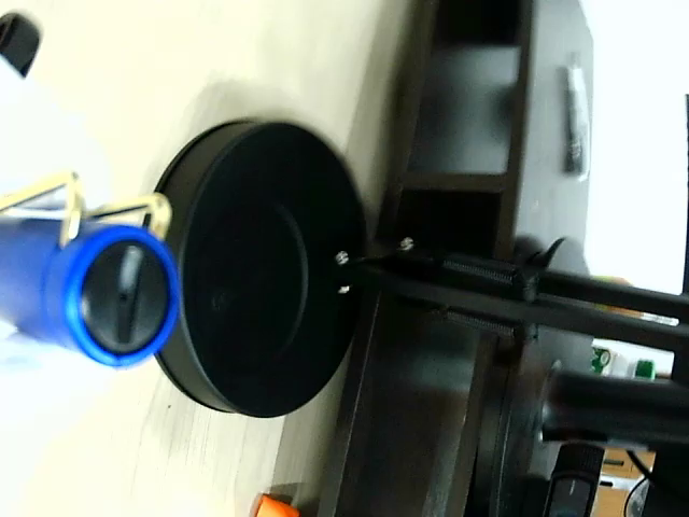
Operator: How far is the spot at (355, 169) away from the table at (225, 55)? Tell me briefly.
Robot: Approximately 13.0 centimeters.
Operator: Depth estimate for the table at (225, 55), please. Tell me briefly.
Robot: Depth: 29.7 centimeters.
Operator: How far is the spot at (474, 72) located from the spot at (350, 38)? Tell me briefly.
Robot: Looks like 9.9 centimeters.
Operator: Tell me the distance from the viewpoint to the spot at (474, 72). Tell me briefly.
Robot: Roughly 43.4 centimeters.
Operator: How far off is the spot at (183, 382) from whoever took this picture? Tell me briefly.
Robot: It's 28.7 centimeters away.
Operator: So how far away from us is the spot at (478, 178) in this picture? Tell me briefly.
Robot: Estimated at 36.0 centimeters.
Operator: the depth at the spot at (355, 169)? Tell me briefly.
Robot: I'd say 40.3 centimeters.
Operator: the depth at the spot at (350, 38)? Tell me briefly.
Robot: Roughly 38.6 centimeters.
